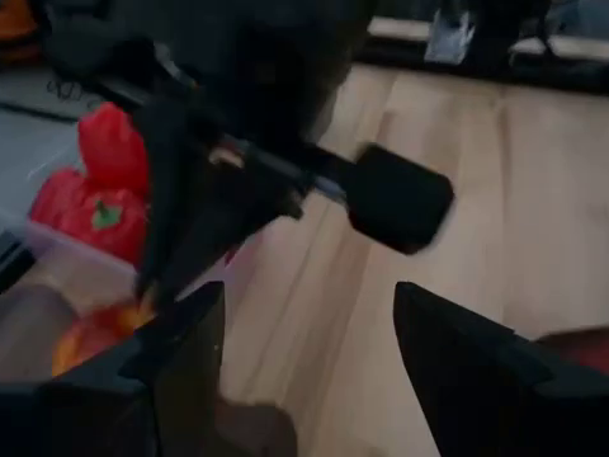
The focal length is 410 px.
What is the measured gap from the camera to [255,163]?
163 millimetres

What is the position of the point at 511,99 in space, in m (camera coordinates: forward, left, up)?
(0.543, -0.265, 0.165)

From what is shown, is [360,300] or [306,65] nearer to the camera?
[306,65]

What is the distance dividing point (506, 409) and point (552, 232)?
0.370m

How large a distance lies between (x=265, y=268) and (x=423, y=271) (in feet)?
0.428

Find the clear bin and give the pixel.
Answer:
[20,208]

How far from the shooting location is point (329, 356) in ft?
0.959

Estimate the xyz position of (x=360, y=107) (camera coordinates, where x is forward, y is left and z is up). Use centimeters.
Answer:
(52.6, -7.1, 15.3)

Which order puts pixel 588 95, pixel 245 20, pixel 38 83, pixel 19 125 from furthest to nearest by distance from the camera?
1. pixel 38 83
2. pixel 19 125
3. pixel 588 95
4. pixel 245 20

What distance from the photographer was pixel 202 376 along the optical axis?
0.271 ft

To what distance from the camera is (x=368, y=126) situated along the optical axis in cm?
49.9

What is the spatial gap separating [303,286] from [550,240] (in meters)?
0.223

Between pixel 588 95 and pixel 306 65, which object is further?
pixel 588 95

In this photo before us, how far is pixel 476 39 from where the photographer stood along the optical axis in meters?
0.559

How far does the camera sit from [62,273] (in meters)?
0.336

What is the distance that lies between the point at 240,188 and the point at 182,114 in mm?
38

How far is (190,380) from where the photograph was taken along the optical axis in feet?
0.247

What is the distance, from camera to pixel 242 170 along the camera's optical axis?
16.3 cm
